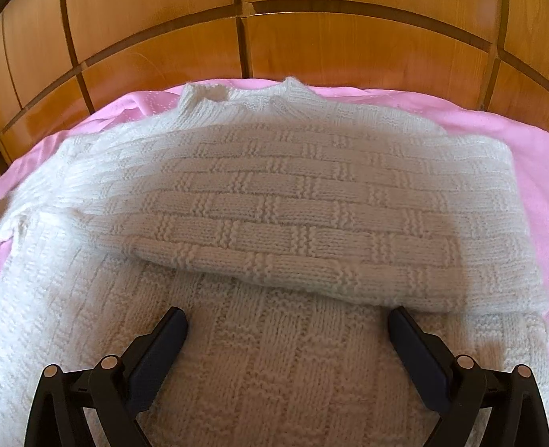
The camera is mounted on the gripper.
Question: The spot at pixel (422, 265) is how far from the camera?
Answer: Around 9.9 cm.

Question: The spot at pixel (325, 266) is how far from the camera?
Answer: Around 10.5 cm.

Question: The spot at pixel (500, 272) is how far from the camera?
Answer: Around 8.6 cm.

